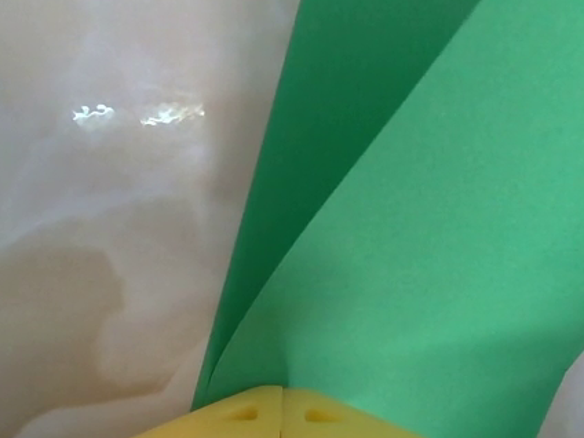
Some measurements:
Taking depth into account, what's the distance between the spot at pixel (305, 322) and the spot at pixel (524, 121)? Use millimeters. Reply in plain English.
Answer:
The distance is about 57 mm.
Which is the more distant of the spot at pixel (65, 106) and the spot at pixel (524, 121)? Reply in plain English.
Answer:
The spot at pixel (524, 121) sits farther back.
Depth estimate for the spot at pixel (515, 101), please. Use millimeters. Reply in plain English.
Answer:
Around 102 mm.
So how far away from us is the spot at pixel (489, 170) in this picture? Use millimeters. Reply in plain English.
Answer:
Estimated at 104 mm.
The spot at pixel (305, 322) is it farther from camera than the spot at pixel (463, 331)? Yes or no?
Answer:
no
Please determine how far apart the spot at pixel (489, 170) and the spot at pixel (65, 106) are. Use millimeters. Reply in plain English.
Answer:
Looks like 76 mm.
